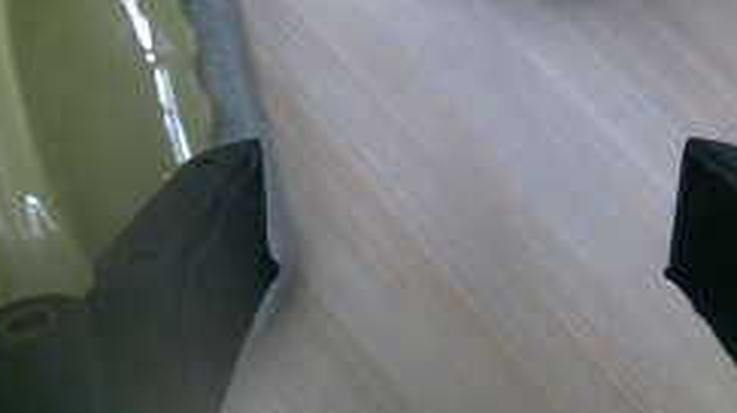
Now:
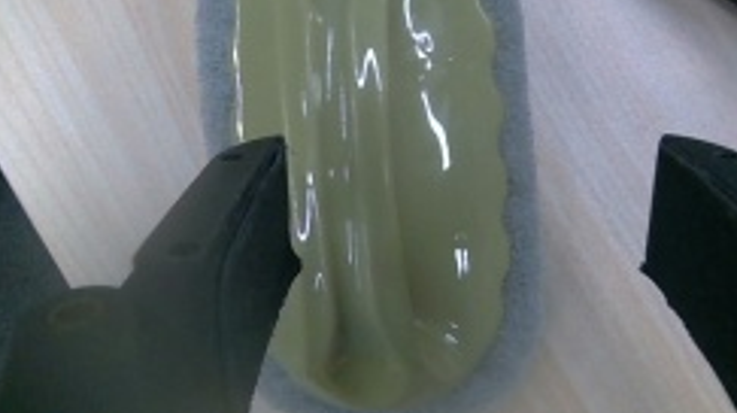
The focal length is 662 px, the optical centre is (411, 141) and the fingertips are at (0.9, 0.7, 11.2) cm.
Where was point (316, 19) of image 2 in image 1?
out of view
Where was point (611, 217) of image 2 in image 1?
[357, 147]
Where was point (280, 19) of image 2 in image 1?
out of view
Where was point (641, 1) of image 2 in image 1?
out of view
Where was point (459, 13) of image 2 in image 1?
out of view
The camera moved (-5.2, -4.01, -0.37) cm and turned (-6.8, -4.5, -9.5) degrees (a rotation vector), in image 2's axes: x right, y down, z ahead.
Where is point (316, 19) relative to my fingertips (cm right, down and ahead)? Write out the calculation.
Same point in image 1: out of view, so can't triangulate
Depth ~ 12.7 cm
Right of the camera = (x - centre x) * depth / focal length = (316 - 411) * 12.7 / 662 = -1.8 cm
Down from the camera = (y - centre y) * depth / focal length = (19 - 141) * 12.7 / 662 = -2.3 cm
From the fingertips = (right, down, depth) - fingertips = (-1.8, -2.3, 12.7) - (0.9, 0.7, 11.2) = (-2.7, -3.0, 1.5) cm
Would closing now pinch that exact spot? no
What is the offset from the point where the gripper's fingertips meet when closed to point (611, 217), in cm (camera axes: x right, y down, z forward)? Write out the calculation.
Same point in image 1: (357, 147)
Lens distortion: small
Corrected for the turn = (357, 147) rotated by (6.8, 4.5, 9.5) degrees = (415, 64)
Shift in x = 415 - 611 = -196 px
Pixels from centre = 415 - 411 = 4 px
Depth = (focal length * move right - pixels from centre * move ahead) / shift = (662 * (-5.2) - 4 * (-0.37)) / (-196) = (-3442.4 - (-1.48)) / (-196) = -3440.92 / (-196) = 17.6 cm
Right of the camera = (x - centre x) * depth / focal length = (611 - 411) * 17.6 / 662 = 5.3 cm
Down from the camera = (y - centre y) * depth / focal length = (217 - 141) * 17.6 / 662 = 2.0 cm
From the fingertips = (right, down, depth) - fingertips = (5.3, 2.0, 17.6) - (0.9, 0.7, 11.2) = (4.4, 1.3, 6.4) cm
Would closing now pinch that exact spot? no
